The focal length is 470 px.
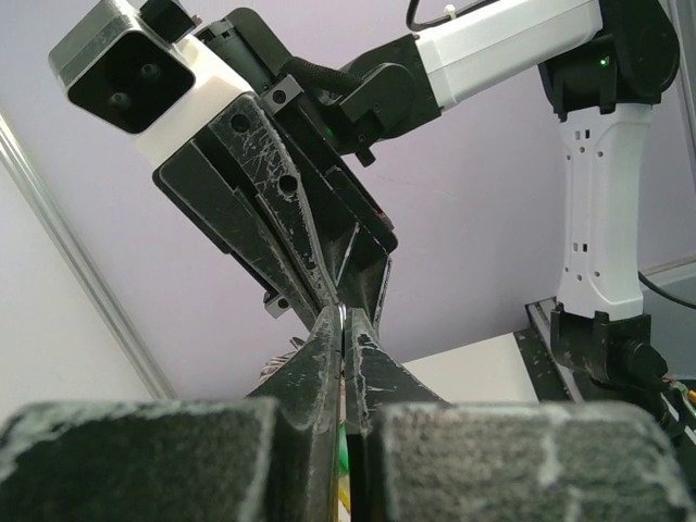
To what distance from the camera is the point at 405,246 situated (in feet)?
2.606

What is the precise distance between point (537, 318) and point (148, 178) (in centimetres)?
69.6

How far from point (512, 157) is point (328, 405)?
72.2 centimetres

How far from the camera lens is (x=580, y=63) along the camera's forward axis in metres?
0.386

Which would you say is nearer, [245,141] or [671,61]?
[245,141]

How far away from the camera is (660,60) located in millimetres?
373

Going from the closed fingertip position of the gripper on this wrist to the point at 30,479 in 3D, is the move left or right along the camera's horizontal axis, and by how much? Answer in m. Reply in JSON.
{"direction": "left", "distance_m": 0.020}

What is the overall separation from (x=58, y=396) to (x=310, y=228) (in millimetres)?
762

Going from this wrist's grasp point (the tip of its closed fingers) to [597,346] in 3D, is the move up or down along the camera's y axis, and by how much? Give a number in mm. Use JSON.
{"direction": "down", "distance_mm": 61}

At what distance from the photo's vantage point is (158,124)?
0.204 meters

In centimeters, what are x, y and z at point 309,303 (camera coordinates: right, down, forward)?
(-1.5, 1.6, 17.8)

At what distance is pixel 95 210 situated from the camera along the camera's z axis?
2.779 ft

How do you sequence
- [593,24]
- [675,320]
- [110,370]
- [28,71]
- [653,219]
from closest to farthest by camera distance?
[593,24] < [675,320] < [653,219] < [28,71] < [110,370]

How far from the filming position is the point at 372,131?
0.291 meters

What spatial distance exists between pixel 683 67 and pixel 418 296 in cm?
50.4

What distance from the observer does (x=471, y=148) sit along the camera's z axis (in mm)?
728

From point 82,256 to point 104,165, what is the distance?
0.593 ft

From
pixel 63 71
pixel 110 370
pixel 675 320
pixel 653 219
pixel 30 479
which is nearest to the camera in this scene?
pixel 30 479

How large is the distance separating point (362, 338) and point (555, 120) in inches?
27.65

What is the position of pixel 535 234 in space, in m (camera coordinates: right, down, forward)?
(0.306, -0.043, 0.761)

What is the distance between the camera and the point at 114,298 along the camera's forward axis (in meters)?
0.904

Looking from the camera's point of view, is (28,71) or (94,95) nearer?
(94,95)

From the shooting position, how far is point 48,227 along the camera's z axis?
84.0cm

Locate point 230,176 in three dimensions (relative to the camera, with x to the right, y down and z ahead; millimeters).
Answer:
(-49, -35, 195)

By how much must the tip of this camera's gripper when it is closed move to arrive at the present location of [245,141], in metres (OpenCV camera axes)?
(-0.041, -0.067, 0.043)

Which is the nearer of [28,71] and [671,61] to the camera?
[671,61]

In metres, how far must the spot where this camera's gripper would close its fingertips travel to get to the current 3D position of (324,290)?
0.029
